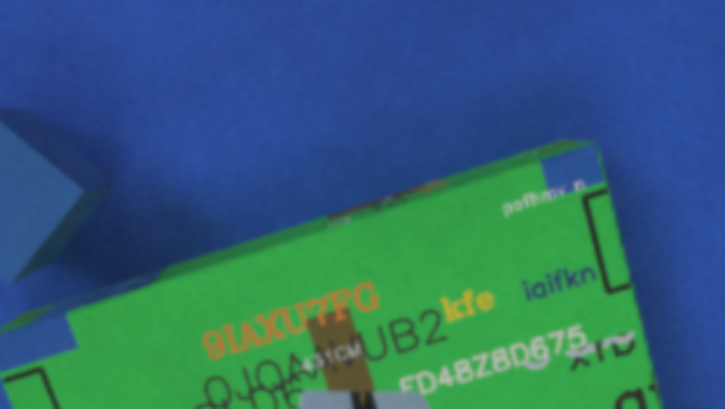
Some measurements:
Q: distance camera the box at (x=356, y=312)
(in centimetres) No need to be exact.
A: 19 centimetres.
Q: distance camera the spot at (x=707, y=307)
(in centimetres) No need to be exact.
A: 22 centimetres.
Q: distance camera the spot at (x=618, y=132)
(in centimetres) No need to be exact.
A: 21 centimetres.
